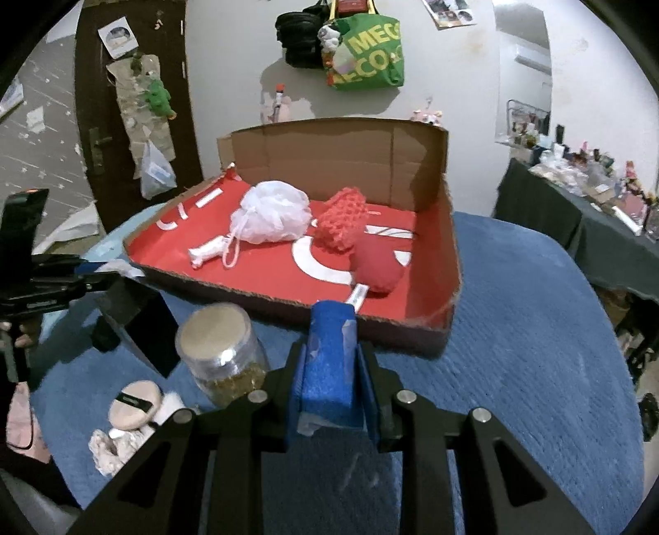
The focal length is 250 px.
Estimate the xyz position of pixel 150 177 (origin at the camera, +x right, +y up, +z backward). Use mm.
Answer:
(-927, 559, -973)

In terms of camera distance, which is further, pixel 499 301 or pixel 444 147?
pixel 444 147

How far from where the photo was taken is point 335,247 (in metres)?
0.29

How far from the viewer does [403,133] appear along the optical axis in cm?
29.2

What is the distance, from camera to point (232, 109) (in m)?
1.14

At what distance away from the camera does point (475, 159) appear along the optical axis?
952mm

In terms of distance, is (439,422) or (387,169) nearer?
(439,422)

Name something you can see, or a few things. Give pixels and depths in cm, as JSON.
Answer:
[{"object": "powder puff", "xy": [134, 403], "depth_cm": 12.7}, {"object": "blue sponge", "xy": [329, 358], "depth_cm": 11.2}, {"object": "jar", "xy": [220, 353], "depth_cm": 10.0}]

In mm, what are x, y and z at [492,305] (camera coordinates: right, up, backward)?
(159, -20, -210)

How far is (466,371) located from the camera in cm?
16.3

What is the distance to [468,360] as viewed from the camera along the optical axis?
0.17m

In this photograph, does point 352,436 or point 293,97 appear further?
point 293,97

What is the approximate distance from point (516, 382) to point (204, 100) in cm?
183.0

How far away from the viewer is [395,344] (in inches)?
6.99

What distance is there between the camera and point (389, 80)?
0.77m

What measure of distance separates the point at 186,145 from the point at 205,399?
1.69 meters

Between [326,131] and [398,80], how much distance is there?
32.50 inches
